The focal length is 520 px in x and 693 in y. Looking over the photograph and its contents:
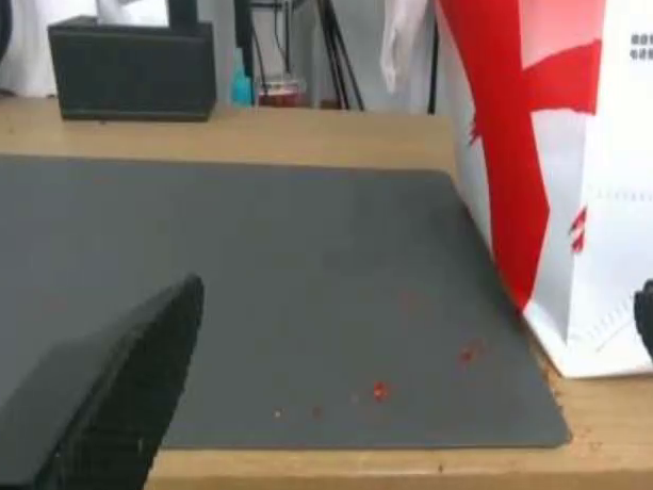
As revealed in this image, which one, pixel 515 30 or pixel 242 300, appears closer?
pixel 515 30

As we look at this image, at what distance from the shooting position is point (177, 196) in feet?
1.841

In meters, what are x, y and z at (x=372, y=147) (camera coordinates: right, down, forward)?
(0.066, -0.101, 0.715)

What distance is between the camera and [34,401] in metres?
0.086

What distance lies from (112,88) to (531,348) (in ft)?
2.132

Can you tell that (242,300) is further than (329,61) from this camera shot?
No

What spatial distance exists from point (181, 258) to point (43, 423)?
382 millimetres

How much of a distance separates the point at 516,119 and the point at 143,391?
0.857 ft

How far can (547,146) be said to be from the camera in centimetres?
28.1

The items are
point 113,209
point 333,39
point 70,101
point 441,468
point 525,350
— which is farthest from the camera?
point 333,39

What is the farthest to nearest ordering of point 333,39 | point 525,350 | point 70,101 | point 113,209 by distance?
point 333,39
point 70,101
point 113,209
point 525,350

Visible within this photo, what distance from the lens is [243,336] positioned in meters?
0.353

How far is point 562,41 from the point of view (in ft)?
0.868

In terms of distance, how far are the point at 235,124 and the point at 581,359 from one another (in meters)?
0.604

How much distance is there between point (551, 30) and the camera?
269 mm

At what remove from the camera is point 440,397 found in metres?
0.294

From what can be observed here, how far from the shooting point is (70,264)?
1.465ft

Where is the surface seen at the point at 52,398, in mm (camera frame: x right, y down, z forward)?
(-44, 19, 87)

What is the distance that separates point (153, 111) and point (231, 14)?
2.332 feet

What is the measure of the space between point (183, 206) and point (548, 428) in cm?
39.5

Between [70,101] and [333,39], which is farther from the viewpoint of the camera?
[333,39]

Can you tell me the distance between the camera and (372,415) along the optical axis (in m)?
0.285

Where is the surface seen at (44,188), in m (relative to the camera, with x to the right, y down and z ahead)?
(-0.294, -0.044, 0.571)
